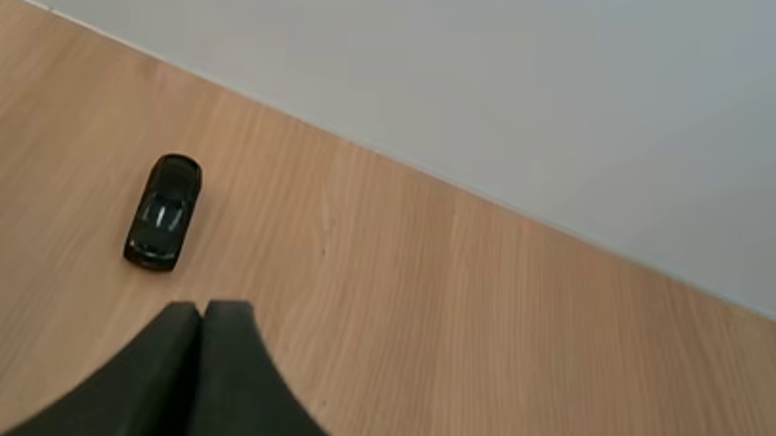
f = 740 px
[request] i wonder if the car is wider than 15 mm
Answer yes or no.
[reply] yes
